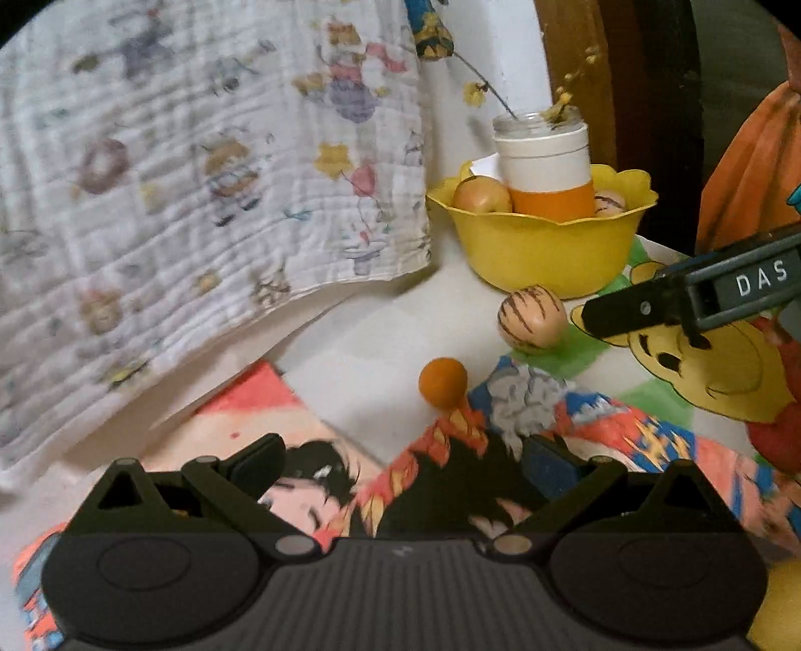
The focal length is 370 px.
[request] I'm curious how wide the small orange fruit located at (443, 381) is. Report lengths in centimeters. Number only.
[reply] 3.6
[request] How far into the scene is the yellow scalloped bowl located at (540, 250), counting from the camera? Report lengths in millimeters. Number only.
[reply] 267
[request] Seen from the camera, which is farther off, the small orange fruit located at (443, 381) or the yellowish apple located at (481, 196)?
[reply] yellowish apple
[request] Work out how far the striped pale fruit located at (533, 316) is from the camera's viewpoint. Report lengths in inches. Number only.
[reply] 10.0
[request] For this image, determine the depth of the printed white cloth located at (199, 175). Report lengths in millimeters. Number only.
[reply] 198
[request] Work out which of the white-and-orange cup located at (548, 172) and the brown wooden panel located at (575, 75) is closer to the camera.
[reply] white-and-orange cup
